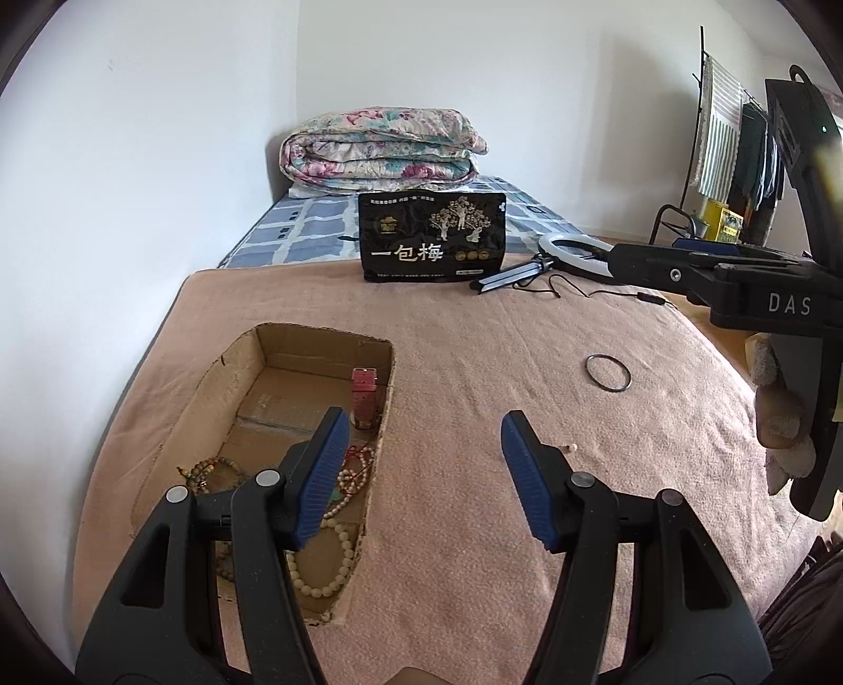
Determine whether the cardboard box seen at <262, 400> must move left or right to become horizontally centred in the image.
Right

Measured from the camera's view, what's the offset of the black snack bag seen at <414, 234> from the cardboard box seen at <262, 400> in left/right, up/down and forward/back? (in mm) Roughly is fine.
157mm right, then 227mm up, then 187mm forward

